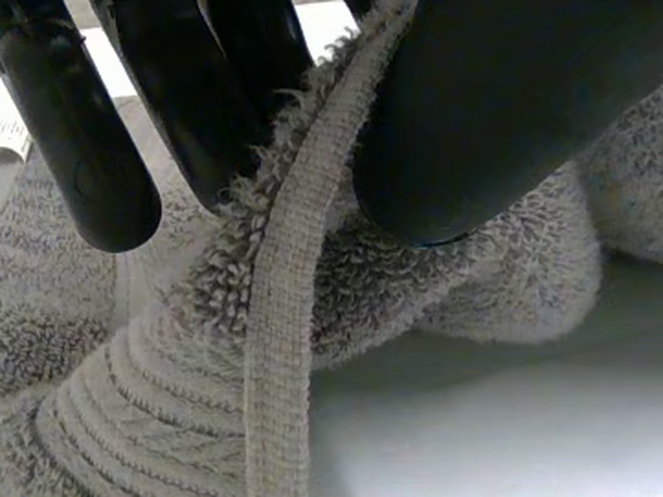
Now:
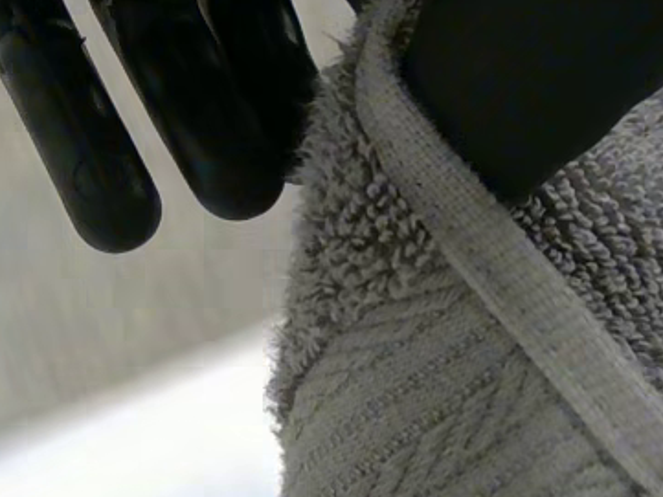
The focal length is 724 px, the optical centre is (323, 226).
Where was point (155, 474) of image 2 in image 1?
out of view
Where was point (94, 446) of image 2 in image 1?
out of view
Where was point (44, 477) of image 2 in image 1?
out of view
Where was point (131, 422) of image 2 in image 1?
out of view
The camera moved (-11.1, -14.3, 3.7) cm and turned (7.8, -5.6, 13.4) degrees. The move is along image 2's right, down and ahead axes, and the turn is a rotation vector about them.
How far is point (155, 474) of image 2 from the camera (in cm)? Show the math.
In image 1: out of view, so can't triangulate
Estimated depth ≈ 50.8 cm
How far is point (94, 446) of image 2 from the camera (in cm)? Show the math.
In image 1: out of view, so can't triangulate
Estimated depth ≈ 56.4 cm
